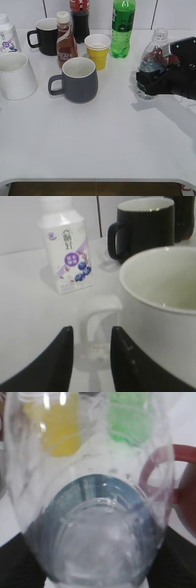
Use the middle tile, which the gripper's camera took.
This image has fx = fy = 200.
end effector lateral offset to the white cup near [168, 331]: Right: 40 mm.
